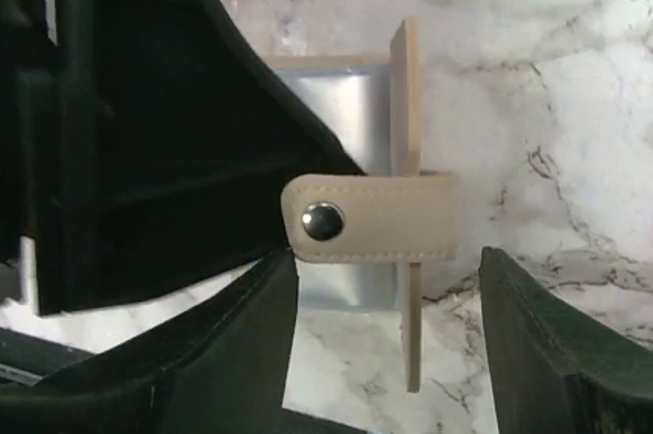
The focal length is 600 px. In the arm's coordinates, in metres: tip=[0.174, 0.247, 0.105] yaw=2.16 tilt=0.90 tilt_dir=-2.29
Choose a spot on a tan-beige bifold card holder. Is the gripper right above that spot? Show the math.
Tan-beige bifold card holder: at (365, 232)
Where the gripper would land: (386, 265)
Gap right in the image ≈ -0.004 m
Gap up in the image ≈ 0.009 m
Image right, in the arm's axes = (cos(yaw), sin(yaw)) = (cos(2.16), sin(2.16)) = (-0.556, 0.831)
Image up, in the arm's axes = (-sin(yaw), cos(yaw)) = (-0.831, -0.556)
Move = gap right × image right + gap up × image up = -0.004 × (-0.556, 0.831) + 0.009 × (-0.831, -0.556) = (-0.005, -0.008) m
Target = tip + move = (0.174, 0.247) + (-0.005, -0.008) = (0.169, 0.239) m
Distance to move = √((-0.005)² + (-0.008)²) = 0.009 m
Lined up (within 0.02 m)? 0.009 < 0.02, so yes
